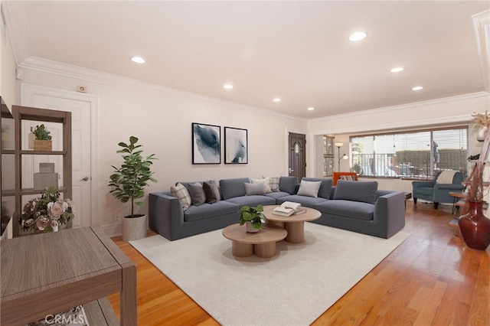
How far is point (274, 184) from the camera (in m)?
5.445
